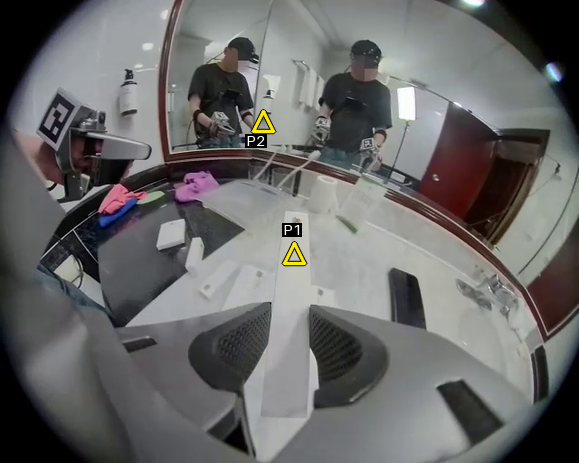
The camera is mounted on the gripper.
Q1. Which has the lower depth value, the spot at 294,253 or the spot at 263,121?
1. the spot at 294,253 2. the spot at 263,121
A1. 1

